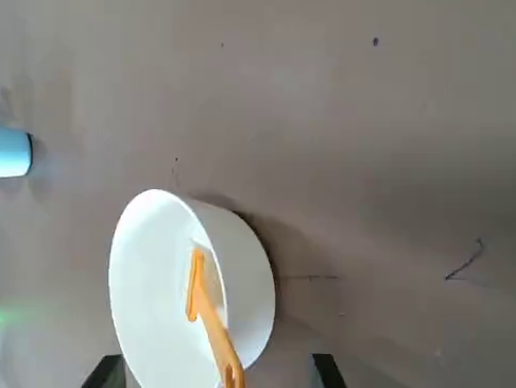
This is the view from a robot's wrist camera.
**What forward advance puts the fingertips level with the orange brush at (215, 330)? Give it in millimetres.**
approximately 35 millimetres

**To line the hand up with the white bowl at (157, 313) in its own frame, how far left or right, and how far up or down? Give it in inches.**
left 1.9 inches, then down 0.8 inches

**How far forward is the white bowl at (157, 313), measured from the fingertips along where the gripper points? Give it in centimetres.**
approximately 11.6 centimetres

